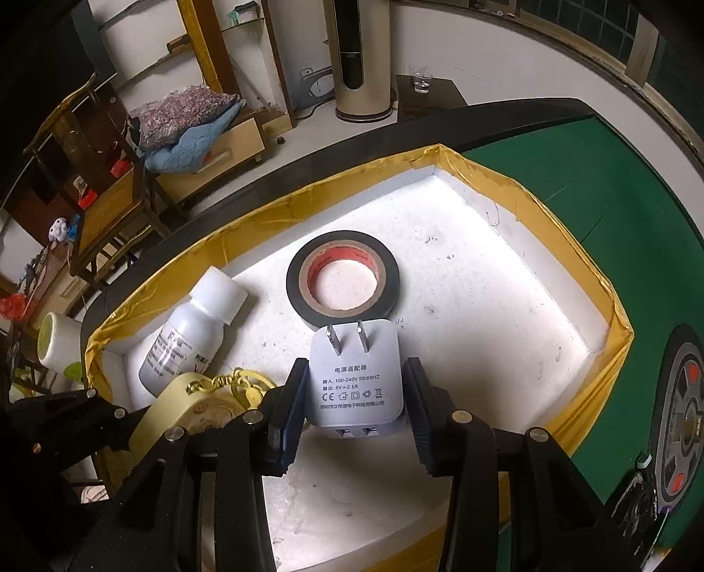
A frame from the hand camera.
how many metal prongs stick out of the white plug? there are two metal prongs.
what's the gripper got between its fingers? it's holding a white power adapter.
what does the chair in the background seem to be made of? it looks like it's made of wood.
For this image, determine the depth of the bottle @ x=193, y=334. I need it in m. No need to be exact. 0.12 meters
Check whether the surface at x=517, y=286 lies at a greater depth than the surface at x=427, y=489. yes
Which is the far one, the tape roll @ x=343, y=281 or the white power adapter @ x=356, y=387? the tape roll
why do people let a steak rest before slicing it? resting helps the meat hold on to more of its juices when it's cut.
